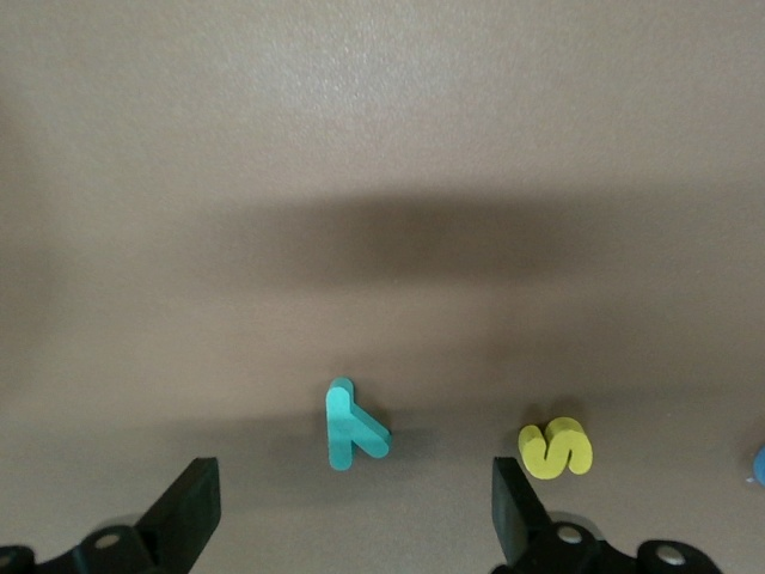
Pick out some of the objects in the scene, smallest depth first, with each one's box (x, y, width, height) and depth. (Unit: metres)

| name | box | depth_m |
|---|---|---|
| yellow letter | [519, 417, 74, 63] | 0.163 |
| blue object | [326, 378, 65, 93] | 0.166 |

